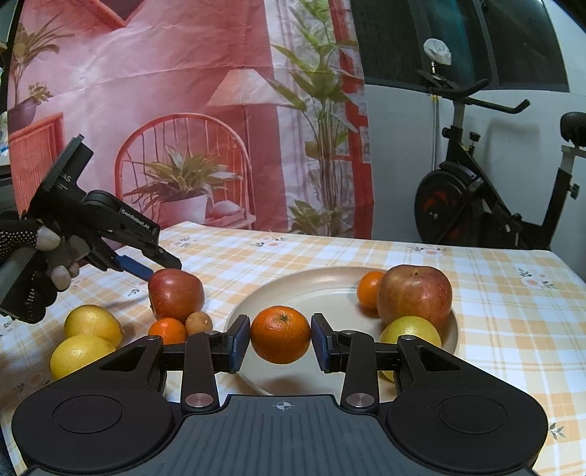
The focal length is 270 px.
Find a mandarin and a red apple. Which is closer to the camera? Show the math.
Mandarin: at (279, 335), depth ≈ 12.5 cm
Red apple: at (175, 297), depth ≈ 24.1 cm
Depths: 12.5 < 24.1
Closer: mandarin
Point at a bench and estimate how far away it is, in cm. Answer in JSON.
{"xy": [494, 293], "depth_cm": 24.5}
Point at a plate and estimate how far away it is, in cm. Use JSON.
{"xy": [278, 282], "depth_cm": 28.8}
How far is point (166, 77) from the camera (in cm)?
59.6
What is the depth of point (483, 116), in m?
0.98
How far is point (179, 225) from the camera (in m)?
0.70
